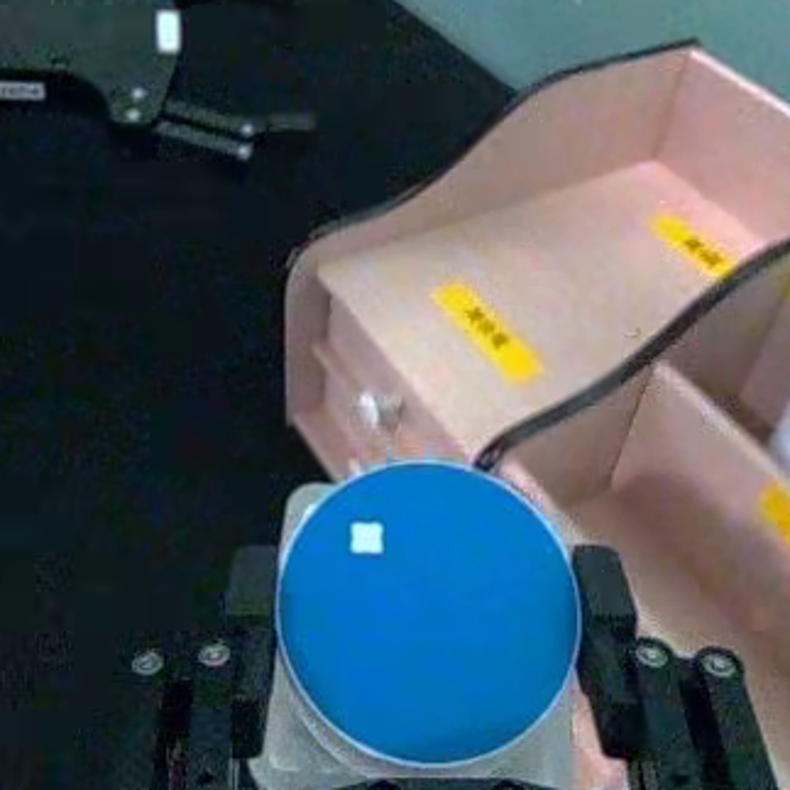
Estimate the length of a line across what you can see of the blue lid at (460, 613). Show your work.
Real span: about 4.6 cm
Edge pixels: (280, 613), (578, 613)
Span in pixels = 578 - 280 = 298 px
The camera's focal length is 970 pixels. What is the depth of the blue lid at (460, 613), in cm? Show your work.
Distance = focal length * real span / span in pixels = 970 * 4.6 / 298 = 15.0 cm
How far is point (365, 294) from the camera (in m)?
0.34
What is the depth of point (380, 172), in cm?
55.1
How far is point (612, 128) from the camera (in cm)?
39.7
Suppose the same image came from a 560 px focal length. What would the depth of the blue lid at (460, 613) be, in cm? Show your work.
Distance = focal length * real span / span in pixels = 560 * 4.6 / 298 = 8.6 cm
